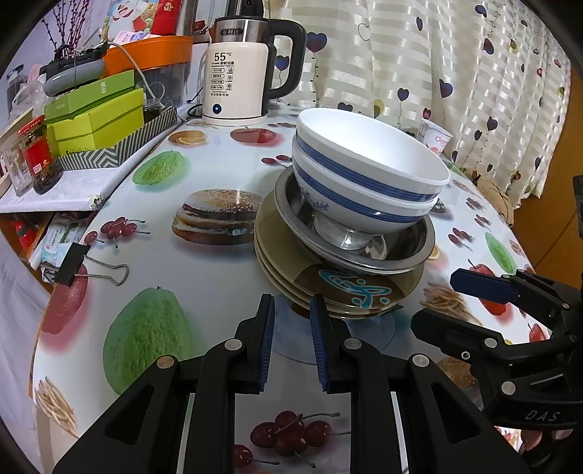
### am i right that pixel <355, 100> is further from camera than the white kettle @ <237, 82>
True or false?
true

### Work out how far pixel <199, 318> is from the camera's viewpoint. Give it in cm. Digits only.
14.5

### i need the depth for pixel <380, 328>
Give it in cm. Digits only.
16.0

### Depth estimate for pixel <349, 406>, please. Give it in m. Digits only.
0.116

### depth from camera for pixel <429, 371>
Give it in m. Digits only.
0.057

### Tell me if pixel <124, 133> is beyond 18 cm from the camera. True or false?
true

